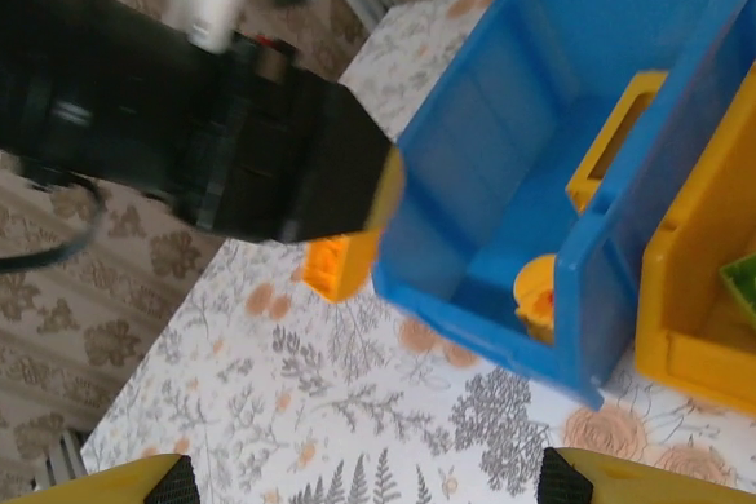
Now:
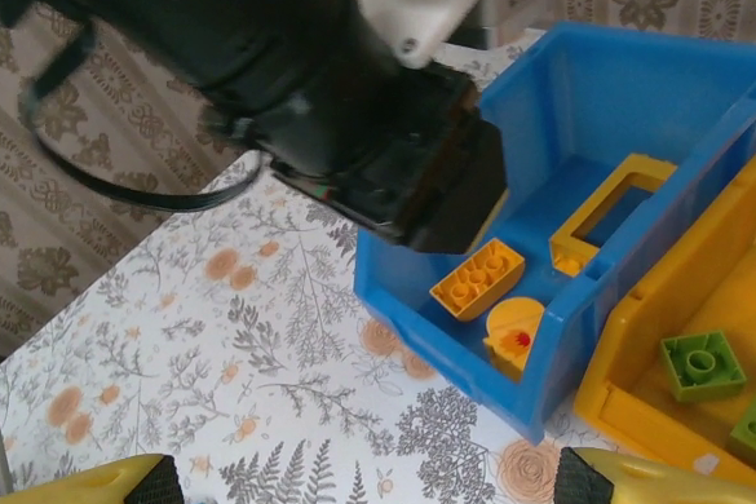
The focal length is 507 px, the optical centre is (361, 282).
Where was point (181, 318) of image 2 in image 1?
[232, 360]
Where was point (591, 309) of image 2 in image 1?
[610, 249]
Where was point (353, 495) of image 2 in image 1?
[419, 501]
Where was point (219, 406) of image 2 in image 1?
[278, 437]
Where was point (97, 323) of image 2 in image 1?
[161, 382]
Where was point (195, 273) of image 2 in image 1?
[237, 313]
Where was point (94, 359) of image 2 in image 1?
[164, 417]
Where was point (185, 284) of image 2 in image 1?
[230, 327]
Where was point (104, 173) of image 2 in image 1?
[140, 242]
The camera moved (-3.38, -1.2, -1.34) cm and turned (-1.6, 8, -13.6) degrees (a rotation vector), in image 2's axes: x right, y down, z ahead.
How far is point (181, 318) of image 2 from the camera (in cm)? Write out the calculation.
Same point in image 1: (232, 360)
Lens distortion: small
Without the rotation = (232, 360) rotated by (1.6, -8, 13.6) degrees = (140, 307)
Parallax in x = 140 - 181 = -41 px
Pixels from centre = 140 - 361 = -221 px
Depth = (focal length · move right - pixels from centre · move ahead) / parallax = (507 · (-3.38) - (-221) · (-1.34)) / (-41) = (-1713.66 - 296.14) / (-41) = -2009.8 / (-41) = 49.0 cm
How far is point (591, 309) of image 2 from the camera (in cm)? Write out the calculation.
Same point in image 1: (610, 249)
Lens distortion: small
Without the rotation = (610, 249) rotated by (1.6, -8, 13.6) degrees = (530, 285)
Parallax in x = 530 - 591 = -61 px
Pixels from centre = 530 - 361 = 169 px
Depth = (focal length · move right - pixels from centre · move ahead) / parallax = (507 · (-3.38) - 169 · (-1.34)) / (-61) = (-1713.66 - (-226.46)) / (-61) = -1487.2 / (-61) = 24.4 cm
